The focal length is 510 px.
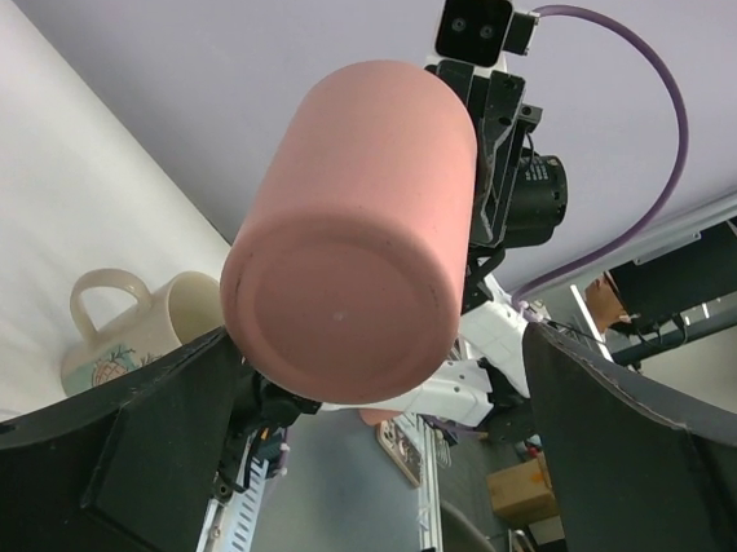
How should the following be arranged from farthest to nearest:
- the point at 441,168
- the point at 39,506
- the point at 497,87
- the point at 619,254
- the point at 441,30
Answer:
the point at 619,254
the point at 441,30
the point at 497,87
the point at 441,168
the point at 39,506

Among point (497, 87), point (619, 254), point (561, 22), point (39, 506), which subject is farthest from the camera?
point (619, 254)

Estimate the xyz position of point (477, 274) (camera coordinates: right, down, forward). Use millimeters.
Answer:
(94, -1, 433)

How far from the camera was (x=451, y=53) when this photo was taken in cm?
32.1

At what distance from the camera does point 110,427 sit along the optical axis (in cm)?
8.1

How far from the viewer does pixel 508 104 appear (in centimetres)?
28.3

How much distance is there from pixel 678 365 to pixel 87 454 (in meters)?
4.119

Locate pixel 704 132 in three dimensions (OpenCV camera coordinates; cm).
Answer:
(46.8, -20.0, 68.7)

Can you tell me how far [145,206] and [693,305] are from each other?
87.2 centimetres

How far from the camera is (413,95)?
163mm

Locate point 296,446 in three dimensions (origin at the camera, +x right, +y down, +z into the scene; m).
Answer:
(-0.097, 0.231, 0.686)

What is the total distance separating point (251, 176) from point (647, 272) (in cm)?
69.9

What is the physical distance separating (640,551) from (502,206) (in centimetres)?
23.1

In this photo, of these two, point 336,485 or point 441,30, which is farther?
point 336,485

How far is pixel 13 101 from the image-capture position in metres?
0.517

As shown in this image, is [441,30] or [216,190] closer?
[441,30]

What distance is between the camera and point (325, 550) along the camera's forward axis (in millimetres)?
643

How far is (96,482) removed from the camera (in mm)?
77

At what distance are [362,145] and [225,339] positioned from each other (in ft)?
0.207

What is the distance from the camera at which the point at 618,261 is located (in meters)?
0.807

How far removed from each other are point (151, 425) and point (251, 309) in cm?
3.7

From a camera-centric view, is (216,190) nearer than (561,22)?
No

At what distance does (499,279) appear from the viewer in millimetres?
844
